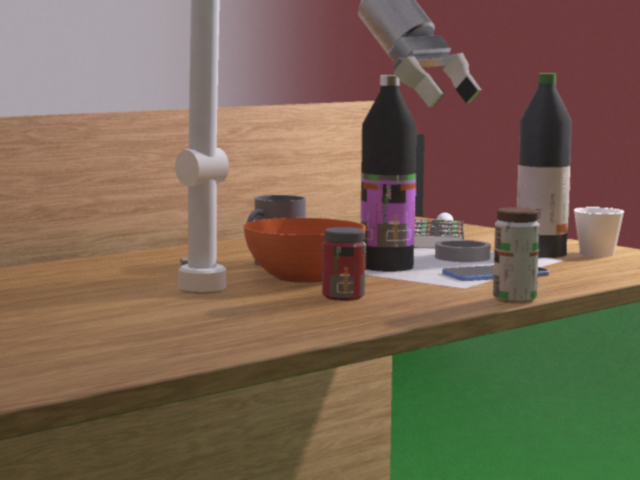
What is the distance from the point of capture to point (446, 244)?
7.951 feet

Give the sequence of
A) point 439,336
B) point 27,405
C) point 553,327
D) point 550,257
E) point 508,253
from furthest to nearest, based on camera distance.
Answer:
1. point 553,327
2. point 550,257
3. point 508,253
4. point 439,336
5. point 27,405

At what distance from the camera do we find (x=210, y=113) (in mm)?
2031

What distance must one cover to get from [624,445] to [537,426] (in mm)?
294

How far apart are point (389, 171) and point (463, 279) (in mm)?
209

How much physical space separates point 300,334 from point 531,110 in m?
0.781

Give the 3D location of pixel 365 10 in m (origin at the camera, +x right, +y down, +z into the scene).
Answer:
(0.057, -0.285, 1.752)

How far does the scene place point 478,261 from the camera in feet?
7.734

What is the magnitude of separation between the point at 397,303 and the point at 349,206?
88.5 cm

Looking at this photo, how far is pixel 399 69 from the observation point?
1.698 metres

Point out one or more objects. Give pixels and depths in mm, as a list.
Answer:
- jar [343, 264]: 2004 mm
- bowl [291, 250]: 2101 mm

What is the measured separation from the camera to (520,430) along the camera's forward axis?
4.259m

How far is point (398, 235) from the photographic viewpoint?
88.51 inches

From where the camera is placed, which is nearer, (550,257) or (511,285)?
(511,285)

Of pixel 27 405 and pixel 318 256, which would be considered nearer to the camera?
pixel 27 405

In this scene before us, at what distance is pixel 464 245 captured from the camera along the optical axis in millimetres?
2433

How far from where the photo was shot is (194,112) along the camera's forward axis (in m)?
2.031

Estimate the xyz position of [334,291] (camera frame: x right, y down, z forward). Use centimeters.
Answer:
(2.1, 7.4, 201.3)
